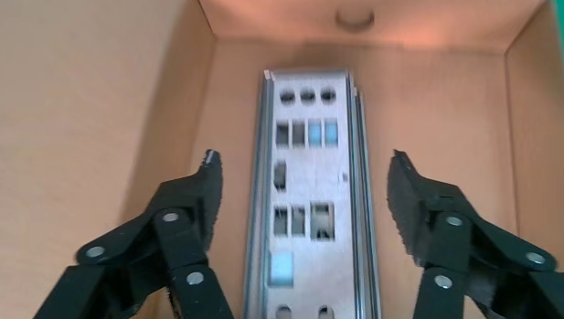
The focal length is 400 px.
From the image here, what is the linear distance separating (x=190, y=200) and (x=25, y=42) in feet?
0.839

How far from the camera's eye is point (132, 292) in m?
0.112

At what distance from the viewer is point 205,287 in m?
0.091

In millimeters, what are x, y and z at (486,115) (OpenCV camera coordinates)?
(164, -35, 314)

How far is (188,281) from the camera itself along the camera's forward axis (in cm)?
9.3

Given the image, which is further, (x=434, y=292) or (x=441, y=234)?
(x=441, y=234)

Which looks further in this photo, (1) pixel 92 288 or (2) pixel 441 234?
(2) pixel 441 234

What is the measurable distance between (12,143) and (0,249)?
7.0cm

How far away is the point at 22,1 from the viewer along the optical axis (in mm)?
310

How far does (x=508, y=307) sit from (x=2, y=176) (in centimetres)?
29.1

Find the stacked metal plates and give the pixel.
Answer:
[310, 204]

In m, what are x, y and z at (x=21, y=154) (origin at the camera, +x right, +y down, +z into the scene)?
(-0.174, -0.004, 0.265)

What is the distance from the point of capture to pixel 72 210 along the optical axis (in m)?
0.250

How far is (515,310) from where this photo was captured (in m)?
0.106

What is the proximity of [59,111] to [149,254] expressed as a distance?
0.684 feet

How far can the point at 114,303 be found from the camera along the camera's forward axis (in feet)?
0.338

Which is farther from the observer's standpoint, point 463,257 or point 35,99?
point 35,99

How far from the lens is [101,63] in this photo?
286mm
